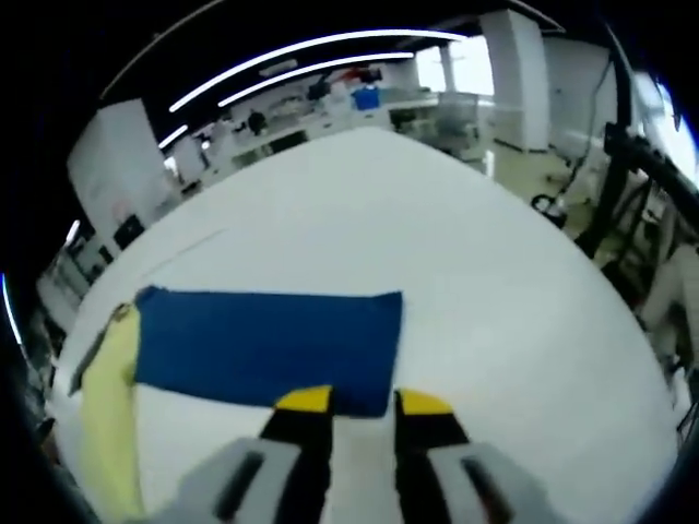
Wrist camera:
<question>Pixel (450, 248) — depth?</question>
<answer>Roughly 19.5 cm.</answer>
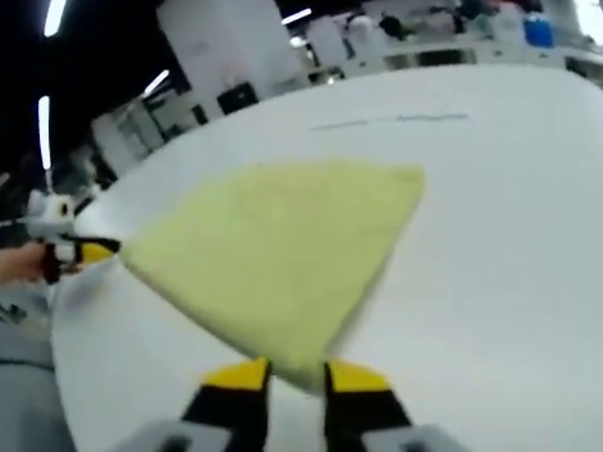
<question>Pixel (351, 361) — depth?</question>
<answer>Roughly 12.6 cm.</answer>
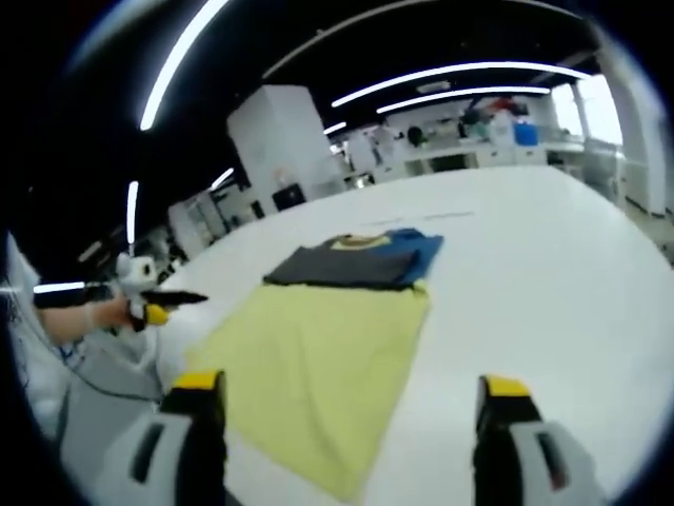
<question>Pixel (241, 381) — depth?</question>
<answer>Roughly 22.5 cm.</answer>
